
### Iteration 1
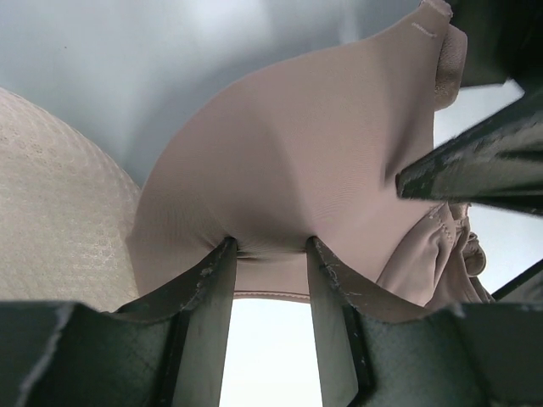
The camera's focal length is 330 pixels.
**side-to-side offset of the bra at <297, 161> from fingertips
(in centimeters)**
right by 1.1


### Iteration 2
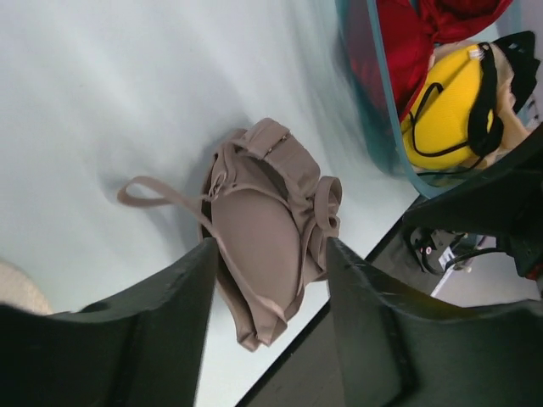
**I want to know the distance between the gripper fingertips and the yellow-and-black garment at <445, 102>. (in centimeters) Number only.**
28.0

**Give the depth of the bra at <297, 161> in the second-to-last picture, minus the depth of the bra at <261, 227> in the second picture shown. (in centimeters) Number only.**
-11.7

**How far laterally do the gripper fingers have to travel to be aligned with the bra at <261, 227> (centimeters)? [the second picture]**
left by 0.8

